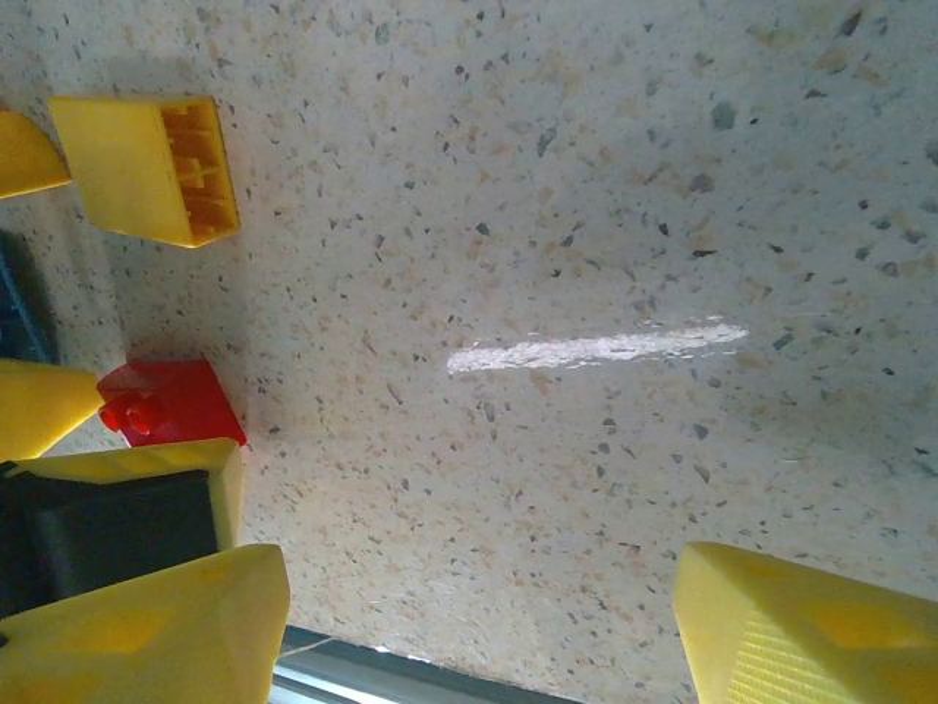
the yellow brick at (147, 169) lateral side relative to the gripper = left
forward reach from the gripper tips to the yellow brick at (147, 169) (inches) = 2.5
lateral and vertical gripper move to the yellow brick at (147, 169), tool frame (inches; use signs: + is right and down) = [-2.9, -2.1]
